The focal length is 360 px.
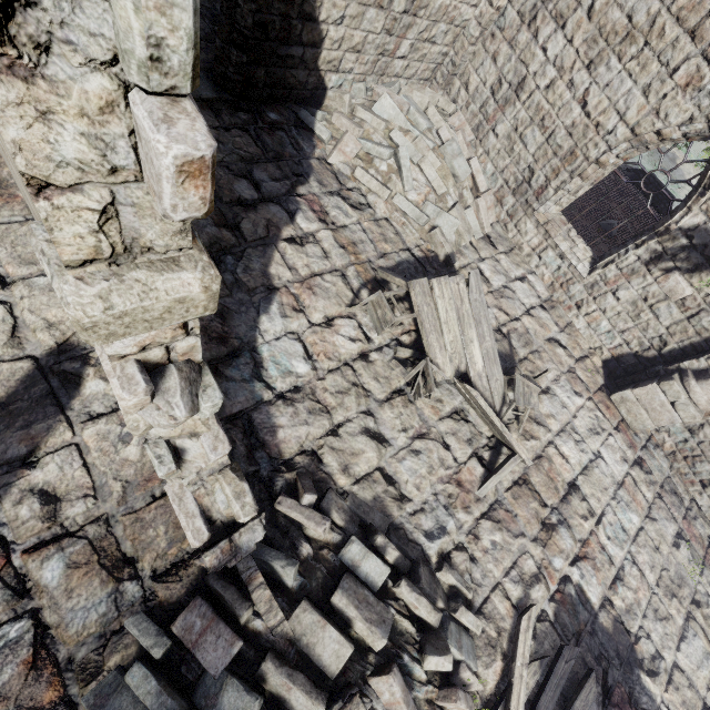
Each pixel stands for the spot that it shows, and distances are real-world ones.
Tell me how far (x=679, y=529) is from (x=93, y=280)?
445 inches

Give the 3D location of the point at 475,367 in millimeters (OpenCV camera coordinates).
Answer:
(2244, 238, 6617)

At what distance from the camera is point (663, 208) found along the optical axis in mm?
18641

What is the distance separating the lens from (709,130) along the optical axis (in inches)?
249

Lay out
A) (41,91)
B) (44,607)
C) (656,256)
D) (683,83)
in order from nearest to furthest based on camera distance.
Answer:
(41,91) → (44,607) → (683,83) → (656,256)

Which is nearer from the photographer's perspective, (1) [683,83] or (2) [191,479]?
(2) [191,479]

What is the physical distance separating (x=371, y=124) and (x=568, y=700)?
11.0 meters

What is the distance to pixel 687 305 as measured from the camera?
7.43 metres

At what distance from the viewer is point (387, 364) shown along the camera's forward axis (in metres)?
6.30

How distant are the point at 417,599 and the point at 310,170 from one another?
25.0 ft

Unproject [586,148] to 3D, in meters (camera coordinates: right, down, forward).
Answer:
(5.04, -4.51, 7.73)

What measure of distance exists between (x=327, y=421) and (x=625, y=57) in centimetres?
884

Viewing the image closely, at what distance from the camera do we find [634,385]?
828cm

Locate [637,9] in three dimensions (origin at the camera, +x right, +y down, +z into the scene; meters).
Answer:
(5.14, -6.29, 6.46)

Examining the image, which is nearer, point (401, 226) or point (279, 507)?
point (279, 507)

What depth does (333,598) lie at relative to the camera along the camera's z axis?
396cm

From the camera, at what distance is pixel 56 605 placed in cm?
348

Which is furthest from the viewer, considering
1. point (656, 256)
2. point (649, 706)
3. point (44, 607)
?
point (656, 256)

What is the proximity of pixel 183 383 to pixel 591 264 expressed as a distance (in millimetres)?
9515

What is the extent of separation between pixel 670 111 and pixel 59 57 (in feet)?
30.9

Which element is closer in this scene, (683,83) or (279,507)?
(279,507)

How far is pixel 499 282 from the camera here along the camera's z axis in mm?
8688

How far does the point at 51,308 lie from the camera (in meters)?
4.44
